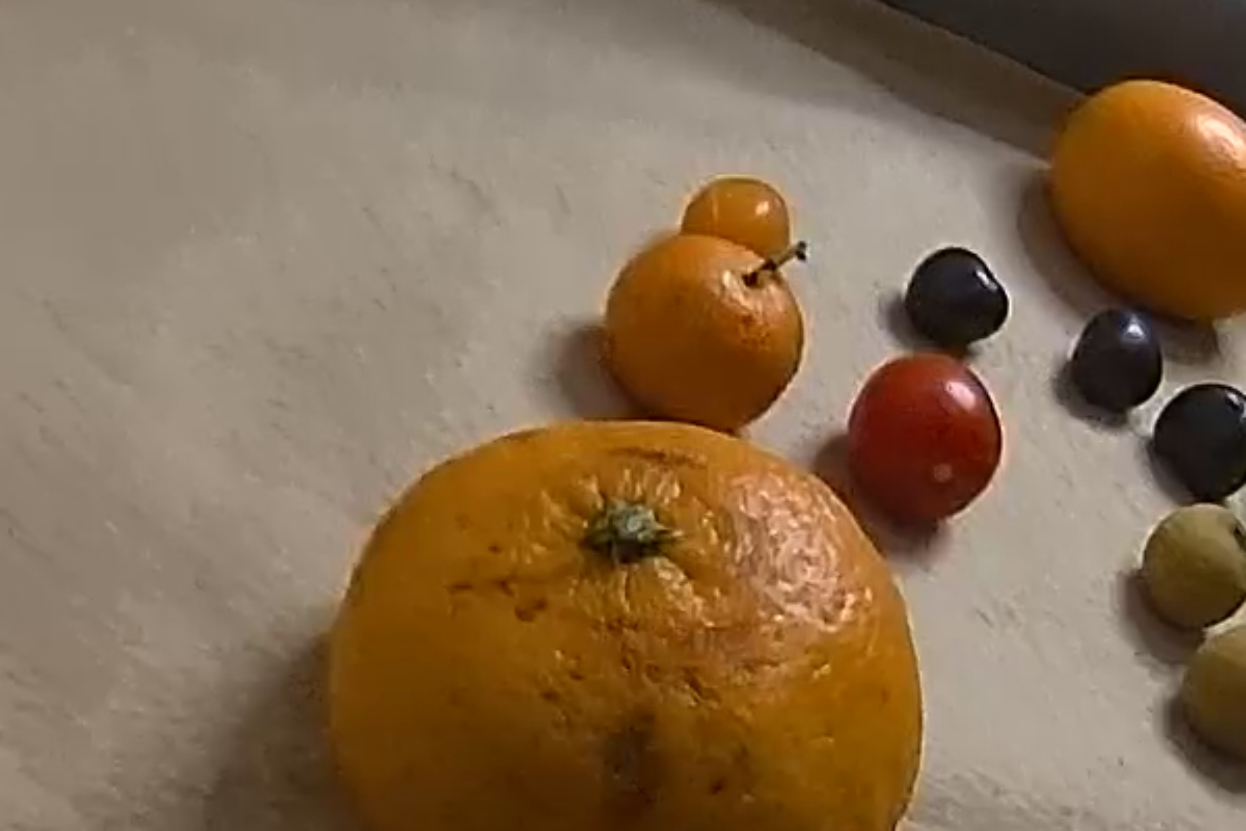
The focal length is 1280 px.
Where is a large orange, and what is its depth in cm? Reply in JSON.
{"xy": [626, 669], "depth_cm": 13.3}
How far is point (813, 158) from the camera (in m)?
0.324
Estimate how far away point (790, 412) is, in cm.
25.5
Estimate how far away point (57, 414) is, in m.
0.183
